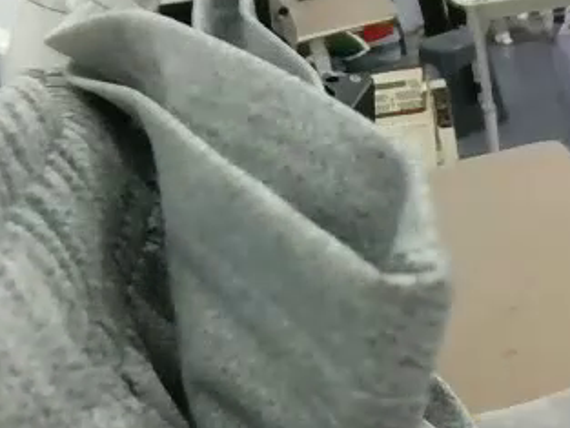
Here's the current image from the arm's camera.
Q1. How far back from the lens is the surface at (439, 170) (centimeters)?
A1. Roughly 83.2 centimeters from the viewpoint.

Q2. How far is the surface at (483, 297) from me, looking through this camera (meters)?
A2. I'd say 0.595 meters.

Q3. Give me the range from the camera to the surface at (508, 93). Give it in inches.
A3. The depth is 123.2 inches.

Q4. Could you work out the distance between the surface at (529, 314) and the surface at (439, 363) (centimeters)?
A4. 9.8 centimeters or so.

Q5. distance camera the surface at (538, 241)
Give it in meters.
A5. That's 0.647 meters.

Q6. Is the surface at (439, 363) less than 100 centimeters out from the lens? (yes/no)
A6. Yes.

